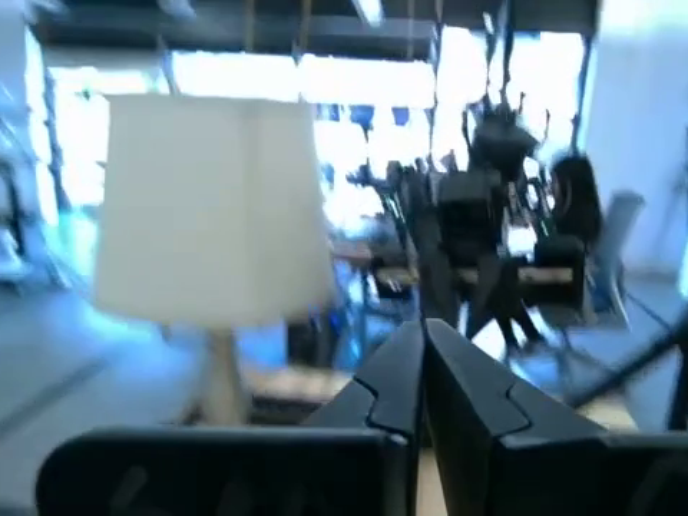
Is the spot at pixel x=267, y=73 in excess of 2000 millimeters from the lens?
yes
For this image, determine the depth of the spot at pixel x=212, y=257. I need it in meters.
about 0.405 meters
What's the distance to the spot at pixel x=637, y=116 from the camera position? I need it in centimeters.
about 347.8 centimeters
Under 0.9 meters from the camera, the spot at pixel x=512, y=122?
yes
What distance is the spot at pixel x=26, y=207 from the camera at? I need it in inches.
about 158.6 inches
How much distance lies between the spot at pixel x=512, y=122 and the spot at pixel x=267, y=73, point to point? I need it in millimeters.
about 3748 millimeters
